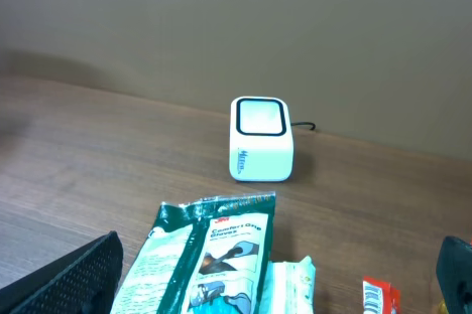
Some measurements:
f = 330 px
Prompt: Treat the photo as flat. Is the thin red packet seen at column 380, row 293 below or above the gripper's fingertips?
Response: below

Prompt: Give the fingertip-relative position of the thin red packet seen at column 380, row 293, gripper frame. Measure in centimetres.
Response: right by 7.9, down by 15.3, forward by 11.1

